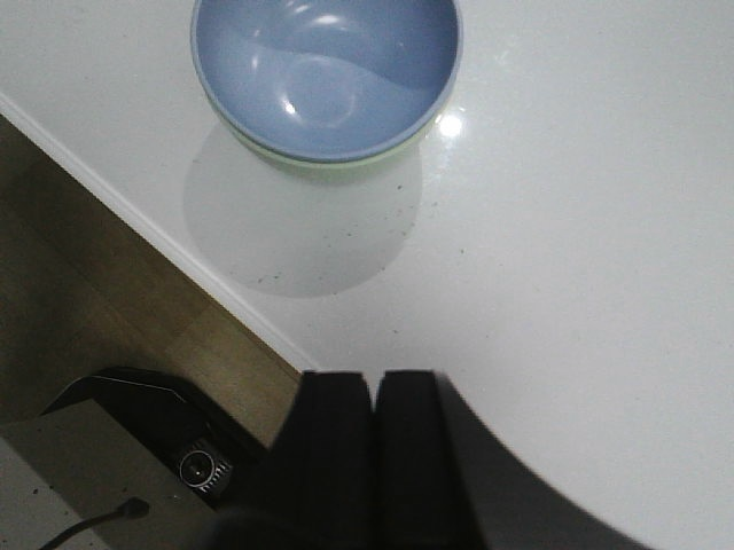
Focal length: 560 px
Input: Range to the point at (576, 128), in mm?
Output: Roughly 353mm
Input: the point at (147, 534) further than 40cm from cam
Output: Yes
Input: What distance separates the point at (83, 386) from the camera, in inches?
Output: Roughly 36.9in
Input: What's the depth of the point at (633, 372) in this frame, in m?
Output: Roughly 0.306m
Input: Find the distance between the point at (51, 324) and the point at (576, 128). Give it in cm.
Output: Roughly 107.4cm
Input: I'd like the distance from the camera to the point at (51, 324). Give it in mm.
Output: Roughly 1105mm
